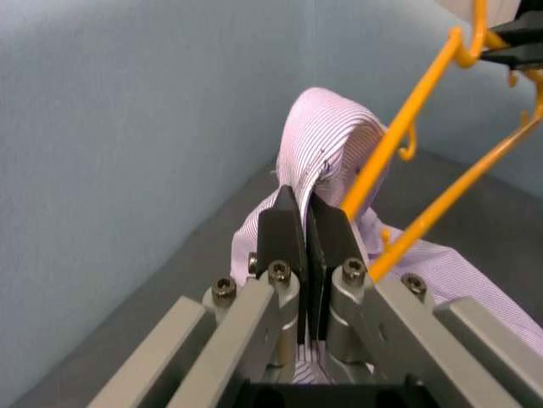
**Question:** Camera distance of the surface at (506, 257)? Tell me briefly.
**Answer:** Looks like 42.6 cm.

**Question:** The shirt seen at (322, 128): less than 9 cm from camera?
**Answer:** no

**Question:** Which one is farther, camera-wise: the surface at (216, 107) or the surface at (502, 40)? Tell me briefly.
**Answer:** I'd go with the surface at (216, 107).

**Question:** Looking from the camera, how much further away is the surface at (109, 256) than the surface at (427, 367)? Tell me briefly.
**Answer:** 40.8 cm, approximately.

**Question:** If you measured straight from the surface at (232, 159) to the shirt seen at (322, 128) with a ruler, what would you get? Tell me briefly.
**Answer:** Close to 50.7 cm.

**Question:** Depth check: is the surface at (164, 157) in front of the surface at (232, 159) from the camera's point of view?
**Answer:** yes

